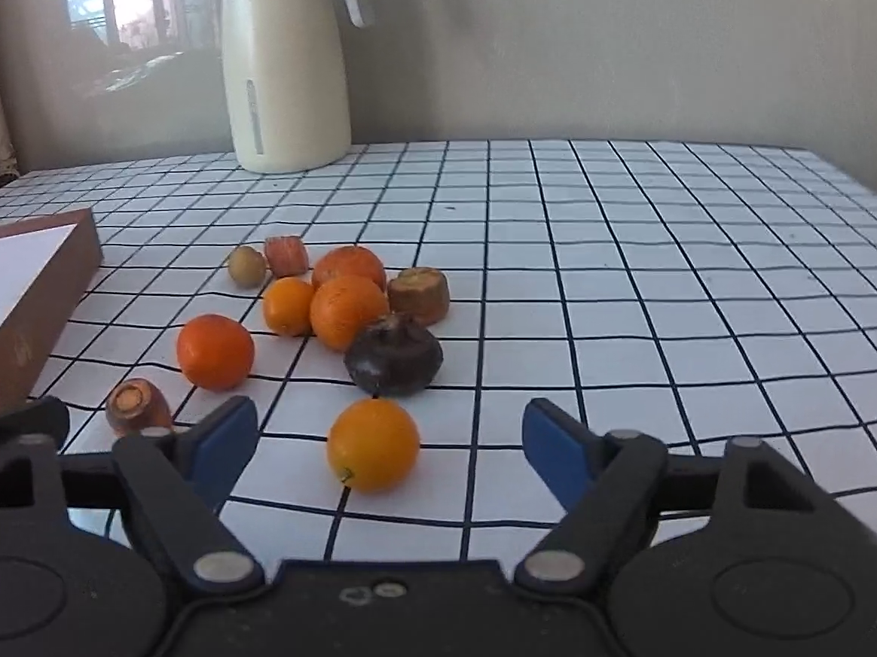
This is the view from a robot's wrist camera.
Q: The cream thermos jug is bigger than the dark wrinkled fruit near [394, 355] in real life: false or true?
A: true
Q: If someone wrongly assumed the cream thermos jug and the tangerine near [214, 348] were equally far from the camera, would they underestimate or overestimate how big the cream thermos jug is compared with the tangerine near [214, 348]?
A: underestimate
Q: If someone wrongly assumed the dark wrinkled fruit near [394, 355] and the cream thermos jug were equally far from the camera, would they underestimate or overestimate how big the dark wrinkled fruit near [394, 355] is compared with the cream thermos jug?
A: overestimate
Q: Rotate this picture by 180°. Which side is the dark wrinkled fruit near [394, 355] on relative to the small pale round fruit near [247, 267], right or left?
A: left
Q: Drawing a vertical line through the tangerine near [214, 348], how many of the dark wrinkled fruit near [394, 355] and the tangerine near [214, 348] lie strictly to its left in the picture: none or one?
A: none
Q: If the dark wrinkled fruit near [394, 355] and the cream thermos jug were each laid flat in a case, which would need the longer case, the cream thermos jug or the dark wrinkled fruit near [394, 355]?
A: the cream thermos jug
